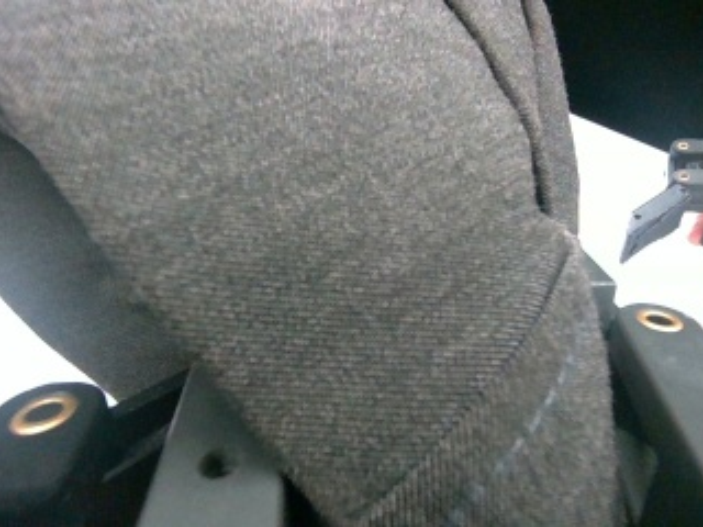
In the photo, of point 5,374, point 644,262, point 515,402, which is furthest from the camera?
point 644,262

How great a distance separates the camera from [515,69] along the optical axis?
7.5cm

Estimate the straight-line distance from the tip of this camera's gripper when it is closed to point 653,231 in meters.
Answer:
0.159

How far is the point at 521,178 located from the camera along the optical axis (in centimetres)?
6.9

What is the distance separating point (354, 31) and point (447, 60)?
1.4 cm

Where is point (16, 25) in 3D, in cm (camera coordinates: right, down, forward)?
(-3.9, -2.8, 6.0)

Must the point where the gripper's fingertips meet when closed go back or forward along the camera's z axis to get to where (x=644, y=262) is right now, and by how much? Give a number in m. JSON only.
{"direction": "forward", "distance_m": 0.198}

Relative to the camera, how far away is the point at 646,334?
0.244 feet

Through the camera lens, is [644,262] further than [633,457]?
Yes

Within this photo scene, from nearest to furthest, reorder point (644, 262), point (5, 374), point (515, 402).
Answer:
1. point (515, 402)
2. point (5, 374)
3. point (644, 262)

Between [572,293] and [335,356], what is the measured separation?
1.38 inches

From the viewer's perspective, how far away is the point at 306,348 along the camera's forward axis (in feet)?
0.190

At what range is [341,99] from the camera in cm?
6.3

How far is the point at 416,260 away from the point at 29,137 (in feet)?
0.154

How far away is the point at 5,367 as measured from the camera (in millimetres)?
216

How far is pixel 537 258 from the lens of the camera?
6.6cm

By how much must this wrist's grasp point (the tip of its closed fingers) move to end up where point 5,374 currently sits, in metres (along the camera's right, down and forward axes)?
(-0.165, 0.045, 0.103)

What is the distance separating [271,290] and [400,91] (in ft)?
0.107

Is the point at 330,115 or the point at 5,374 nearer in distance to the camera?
the point at 330,115

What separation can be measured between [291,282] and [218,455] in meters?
0.024

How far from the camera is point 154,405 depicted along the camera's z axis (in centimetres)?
8.0

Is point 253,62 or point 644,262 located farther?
point 644,262

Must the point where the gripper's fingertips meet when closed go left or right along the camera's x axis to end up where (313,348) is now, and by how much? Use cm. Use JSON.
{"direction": "left", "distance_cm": 2.4}

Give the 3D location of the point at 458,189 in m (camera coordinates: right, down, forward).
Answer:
(0.015, -0.010, 0.065)

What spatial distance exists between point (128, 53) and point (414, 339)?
0.163 ft

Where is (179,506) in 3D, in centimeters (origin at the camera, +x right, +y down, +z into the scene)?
(-1.9, 2.7, 5.3)

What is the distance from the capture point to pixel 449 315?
6.1cm
